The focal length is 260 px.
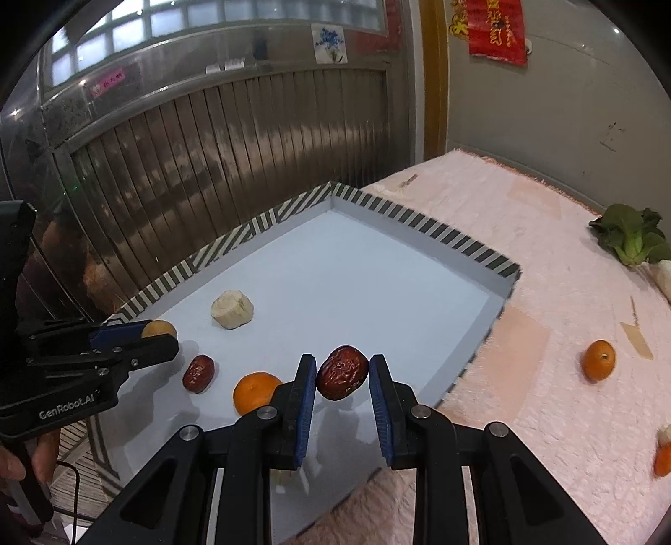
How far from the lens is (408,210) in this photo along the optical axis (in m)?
0.226

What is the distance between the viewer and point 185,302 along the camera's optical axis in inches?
8.65

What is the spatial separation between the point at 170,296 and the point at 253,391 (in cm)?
14.8

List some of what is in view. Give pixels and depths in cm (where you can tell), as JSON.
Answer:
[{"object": "pink-covered worktop", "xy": [524, 235], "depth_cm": 25.6}, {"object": "wrinkled red date", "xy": [343, 372], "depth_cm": 11.5}, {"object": "green leafy vegetable", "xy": [631, 237]}, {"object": "small orange", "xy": [599, 361]}]

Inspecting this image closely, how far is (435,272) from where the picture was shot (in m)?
0.218

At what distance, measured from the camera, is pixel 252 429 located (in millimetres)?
70

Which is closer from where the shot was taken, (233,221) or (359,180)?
(233,221)

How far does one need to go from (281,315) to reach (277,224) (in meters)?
0.112

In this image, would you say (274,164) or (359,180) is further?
(359,180)

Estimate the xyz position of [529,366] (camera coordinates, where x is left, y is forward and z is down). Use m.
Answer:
(-0.143, 0.148, 0.051)

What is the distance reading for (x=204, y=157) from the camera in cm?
29.1

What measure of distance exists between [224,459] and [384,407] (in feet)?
0.192

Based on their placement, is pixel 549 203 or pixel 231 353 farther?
pixel 549 203

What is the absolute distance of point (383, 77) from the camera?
0.408 meters

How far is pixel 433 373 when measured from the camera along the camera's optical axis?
0.156 metres

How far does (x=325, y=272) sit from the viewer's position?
229 millimetres

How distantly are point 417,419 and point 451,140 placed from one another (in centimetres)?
80.0

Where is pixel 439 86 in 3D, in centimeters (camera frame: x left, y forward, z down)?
(-27.3, 47.6, -56.6)
